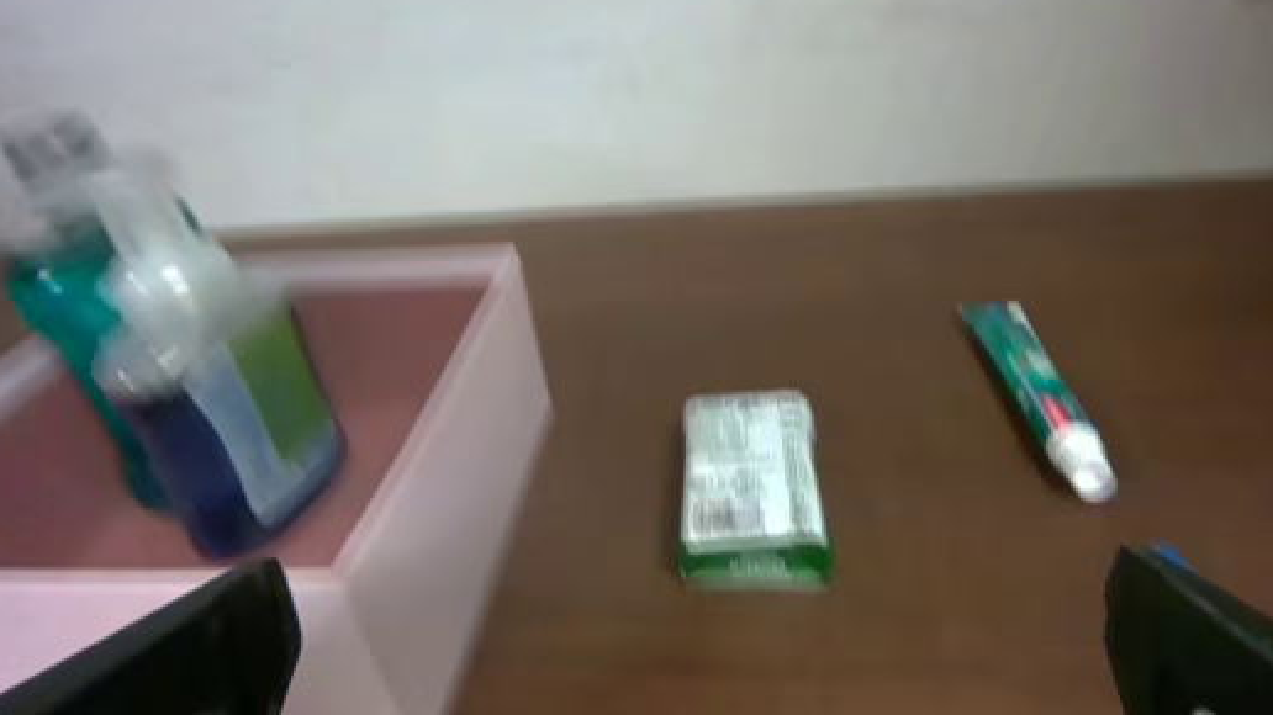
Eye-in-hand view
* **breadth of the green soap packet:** 5.2 cm.
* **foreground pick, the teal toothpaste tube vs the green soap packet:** The green soap packet.
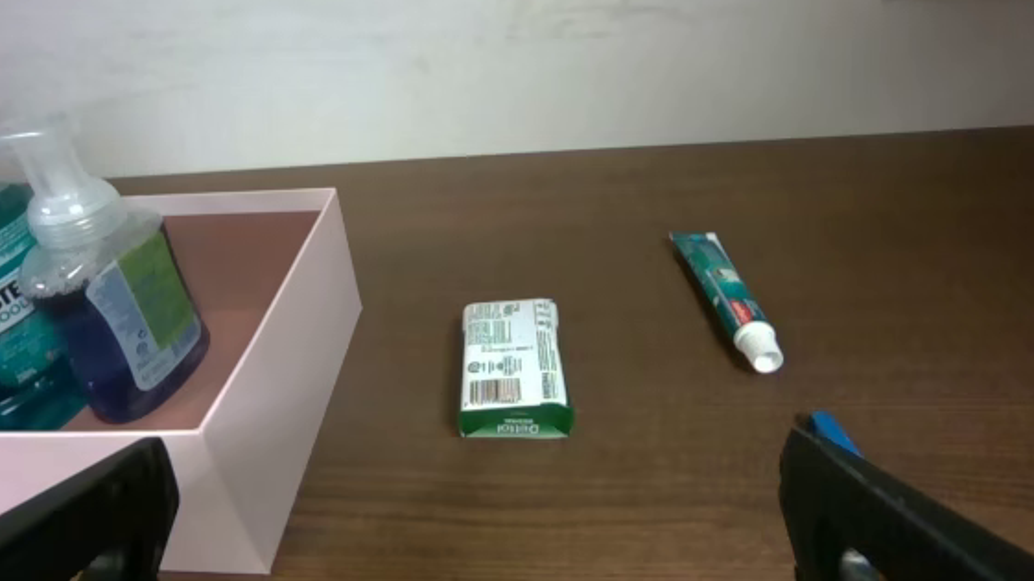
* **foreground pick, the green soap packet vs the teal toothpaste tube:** The green soap packet.
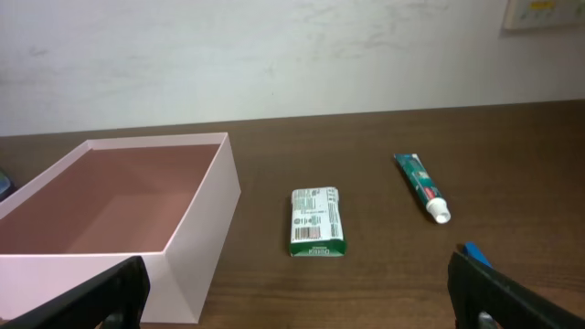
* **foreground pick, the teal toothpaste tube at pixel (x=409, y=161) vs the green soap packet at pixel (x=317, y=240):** The green soap packet.
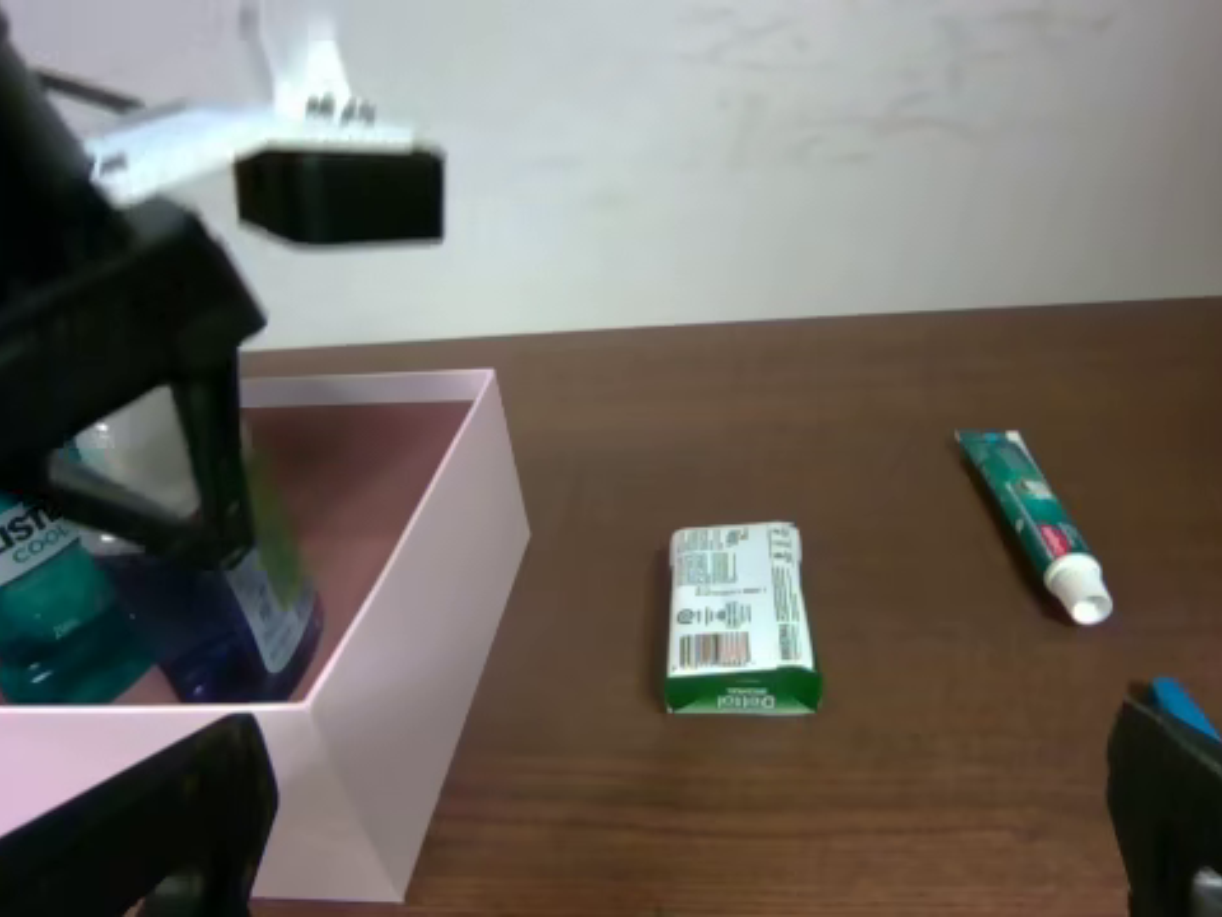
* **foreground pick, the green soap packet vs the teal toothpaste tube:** The green soap packet.
